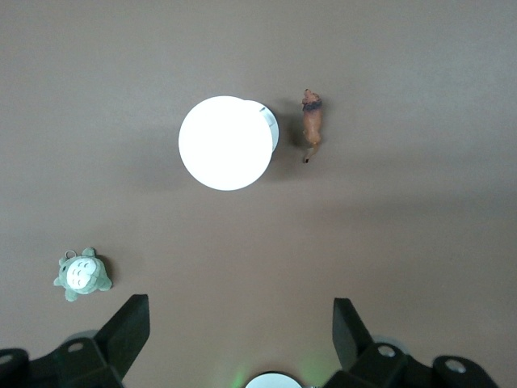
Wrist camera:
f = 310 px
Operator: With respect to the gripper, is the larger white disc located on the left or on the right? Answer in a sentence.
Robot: For alignment with the larger white disc, the direction of travel is left.
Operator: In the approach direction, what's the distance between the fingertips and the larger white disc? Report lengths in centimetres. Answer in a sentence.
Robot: Measured along the approach axis, the fingertips are short of the larger white disc by 23.3 centimetres.
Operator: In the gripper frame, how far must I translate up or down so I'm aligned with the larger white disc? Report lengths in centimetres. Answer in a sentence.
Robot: To bring the jaws onto the larger white disc vertically in the wrist view, the gripper should travel 10.9 centimetres up.
